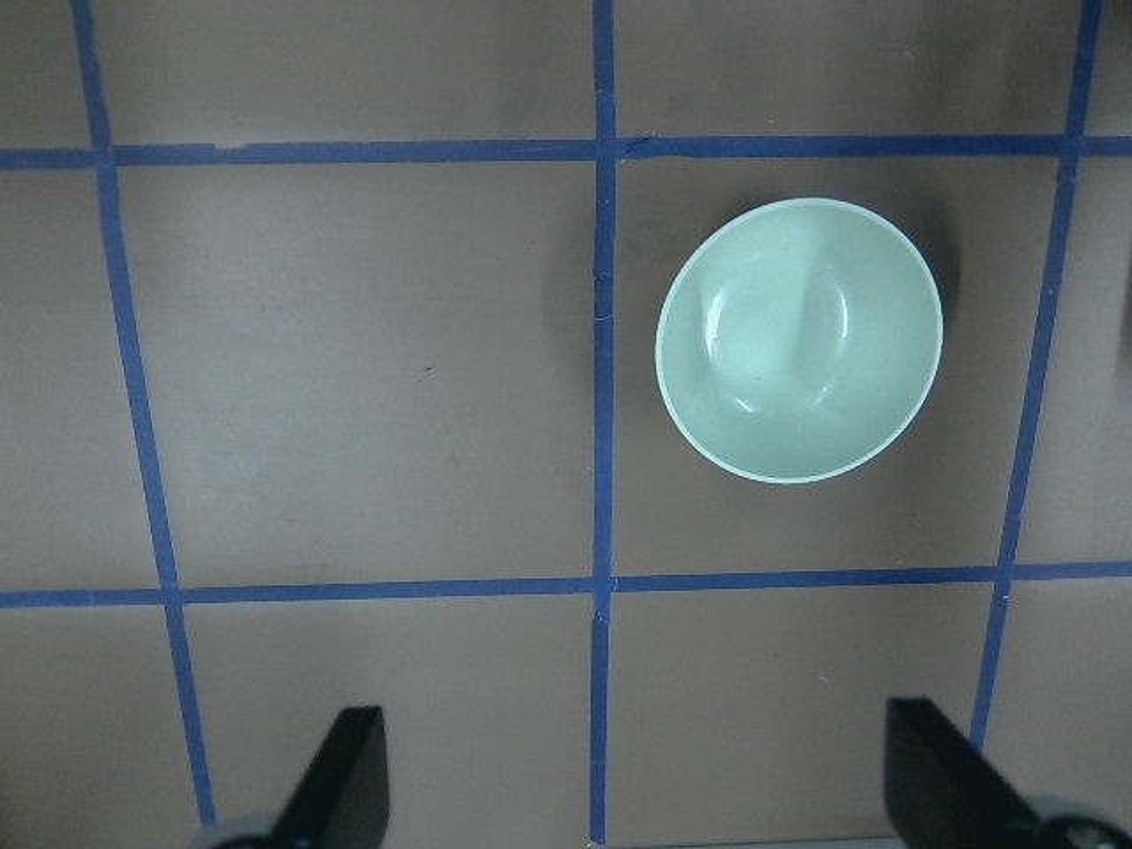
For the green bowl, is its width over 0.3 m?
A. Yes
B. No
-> B
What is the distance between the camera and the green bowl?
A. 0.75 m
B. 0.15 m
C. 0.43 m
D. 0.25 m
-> C
